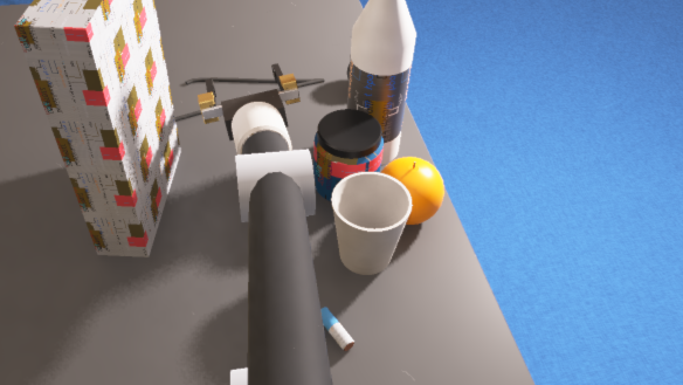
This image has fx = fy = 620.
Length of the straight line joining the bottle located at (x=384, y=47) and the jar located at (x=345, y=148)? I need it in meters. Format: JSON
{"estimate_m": 0.124}

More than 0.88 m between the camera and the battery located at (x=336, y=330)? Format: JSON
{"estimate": false}

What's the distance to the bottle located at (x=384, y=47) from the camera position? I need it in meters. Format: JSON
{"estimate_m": 0.708}

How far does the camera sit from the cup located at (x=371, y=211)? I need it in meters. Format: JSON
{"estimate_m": 0.735}

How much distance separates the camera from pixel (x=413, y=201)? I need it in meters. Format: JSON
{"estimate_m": 0.724}

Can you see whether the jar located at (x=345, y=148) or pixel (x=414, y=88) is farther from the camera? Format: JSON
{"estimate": "pixel (x=414, y=88)"}

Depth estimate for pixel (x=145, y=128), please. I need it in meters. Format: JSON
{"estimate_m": 0.679}

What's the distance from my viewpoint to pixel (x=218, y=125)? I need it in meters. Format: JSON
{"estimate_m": 0.886}

